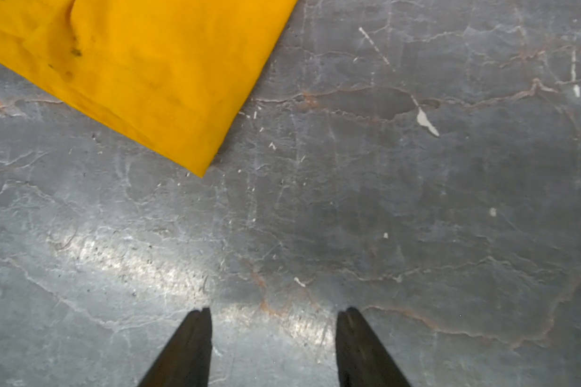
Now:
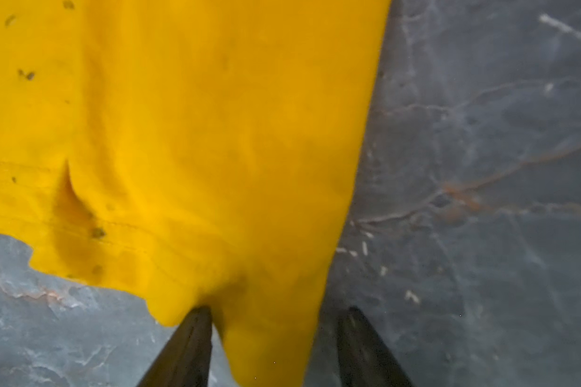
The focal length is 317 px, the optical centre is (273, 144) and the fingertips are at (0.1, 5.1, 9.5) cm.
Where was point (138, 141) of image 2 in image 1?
[137, 1]
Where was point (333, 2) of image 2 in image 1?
out of view
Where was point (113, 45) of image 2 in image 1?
out of view
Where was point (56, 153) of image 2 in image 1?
out of view
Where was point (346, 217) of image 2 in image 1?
[250, 93]
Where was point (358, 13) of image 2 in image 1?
out of view
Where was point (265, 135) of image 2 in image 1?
[222, 25]
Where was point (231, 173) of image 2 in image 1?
[197, 37]
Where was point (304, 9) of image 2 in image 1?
out of view
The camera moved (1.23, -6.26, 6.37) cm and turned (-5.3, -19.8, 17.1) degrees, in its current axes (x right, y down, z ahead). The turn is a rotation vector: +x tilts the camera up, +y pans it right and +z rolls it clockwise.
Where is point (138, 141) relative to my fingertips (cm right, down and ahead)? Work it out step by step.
Same point in image 1: (137, 1)
Lens distortion: small, but non-square pixels can throw off triangulation
Estimated depth: about 9.6 cm
Right of the camera = (x - centre x) * depth / focal length = (138 - 273) * 9.6 / 317 = -4.1 cm
Down from the camera = (y - centre y) * depth / focal length = (141 - 144) * 9.6 / 317 = -0.1 cm
From the fingertips = (right, down, depth) - fingertips = (-4.1, -0.1, 9.6) - (0.1, 5.1, 9.5) = (-4.2, -5.2, 0.1) cm
Between the fingers? no
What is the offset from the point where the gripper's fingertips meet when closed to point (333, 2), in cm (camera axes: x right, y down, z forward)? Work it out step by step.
Same point in image 1: out of view, so can't triangulate
Estimated depth: about 8.2 cm
Right of the camera: about 1.5 cm
Down from the camera: about -3.5 cm
From the fingertips = (right, down, depth) - fingertips = (1.5, -3.5, 8.2) - (0.1, 5.1, 9.5) = (1.4, -8.6, -1.3) cm
Between the fingers? no
